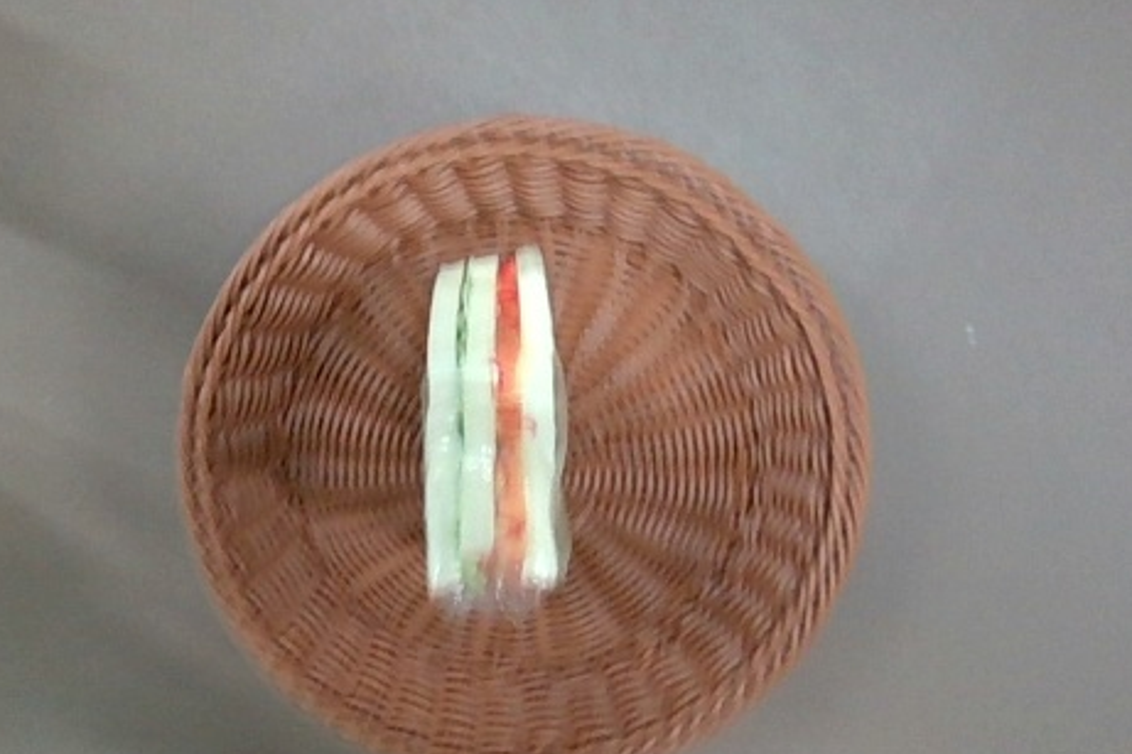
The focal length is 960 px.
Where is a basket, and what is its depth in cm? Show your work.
Position in the image: (755, 519)
Opposite edges: (180, 450), (868, 450)
Size in the image = 868 - 180 = 688 px
Real size ≈ 28.9 cm
Depth = focal length × real size / size in the image = 960 × 28.9 / 688 = 40.3 cm
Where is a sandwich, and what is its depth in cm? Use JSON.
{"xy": [494, 428], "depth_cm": 35.9}
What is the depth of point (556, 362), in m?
0.372
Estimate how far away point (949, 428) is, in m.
0.438
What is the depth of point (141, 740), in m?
0.522
